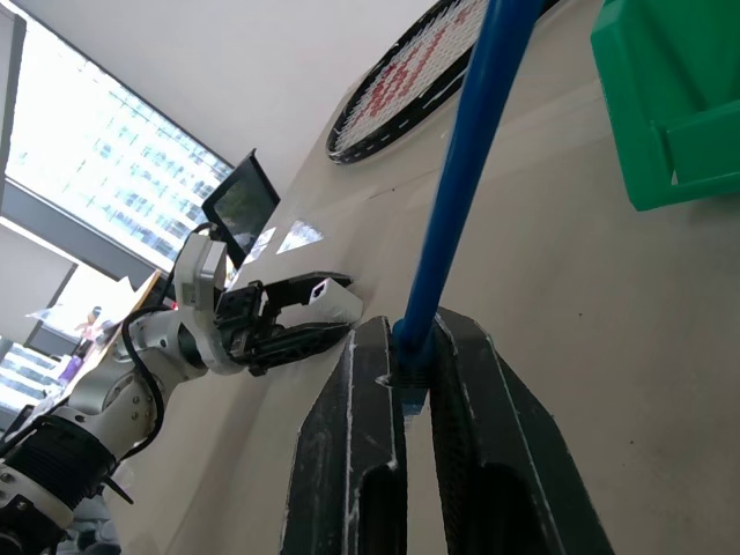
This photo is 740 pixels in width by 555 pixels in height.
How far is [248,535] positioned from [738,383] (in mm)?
278

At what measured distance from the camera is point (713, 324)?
0.147 metres

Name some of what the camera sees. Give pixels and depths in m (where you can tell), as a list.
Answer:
- bin (678, 100): 0.156 m
- cable (468, 163)

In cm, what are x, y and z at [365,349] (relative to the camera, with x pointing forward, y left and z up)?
(7.8, 0.0, -1.2)

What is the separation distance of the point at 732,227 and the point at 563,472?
153 mm

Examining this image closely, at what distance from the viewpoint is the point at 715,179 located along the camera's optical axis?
0.476 feet

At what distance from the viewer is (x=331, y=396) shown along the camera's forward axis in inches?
2.73

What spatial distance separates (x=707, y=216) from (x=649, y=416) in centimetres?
8.2

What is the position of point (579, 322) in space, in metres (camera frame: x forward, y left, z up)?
(0.189, -0.090, -0.018)

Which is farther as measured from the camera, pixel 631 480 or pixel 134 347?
pixel 134 347

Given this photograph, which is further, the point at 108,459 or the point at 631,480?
the point at 108,459

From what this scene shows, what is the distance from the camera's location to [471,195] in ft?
0.218

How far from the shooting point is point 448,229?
0.224 feet

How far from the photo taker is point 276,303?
40.6 cm

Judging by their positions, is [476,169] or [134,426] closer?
[476,169]

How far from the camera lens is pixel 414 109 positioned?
433mm

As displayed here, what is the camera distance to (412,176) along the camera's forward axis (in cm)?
43.5

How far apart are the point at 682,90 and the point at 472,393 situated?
0.508 ft
